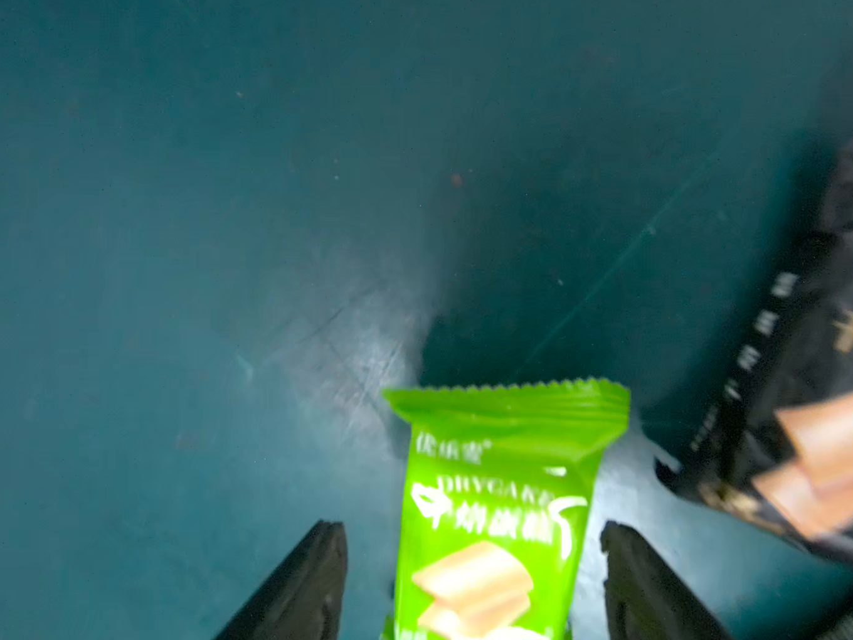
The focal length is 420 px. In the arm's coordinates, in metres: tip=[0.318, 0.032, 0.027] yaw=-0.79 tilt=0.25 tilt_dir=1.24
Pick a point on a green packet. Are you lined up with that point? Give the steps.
Green packet: at (503, 442)
Spot straight below the gripper: (478, 543)
Offset right in the picture ≈ 0.005 m
Offset up in the picture ≈ 0.025 m
Picture right, in the arm's axes = (cos(yaw), sin(yaw)) = (cos(-0.79), sin(-0.79)) = (0.704, -0.710)
Picture up, in the arm's axes = (-sin(yaw), cos(yaw)) = (0.710, 0.704)
Move = offset right × picture right + offset up × picture up = 0.005 × (0.704, -0.710) + 0.025 × (0.710, 0.704) = (0.021, 0.014) m
Target = tip + move = (0.318, 0.032) + (0.021, 0.014) = (0.339, 0.046) m
Distance to move = √(0.021² + 0.014²) = 0.025 m
Lined up (within 0.02 m)? 0.025 ≥ 0.02, so no
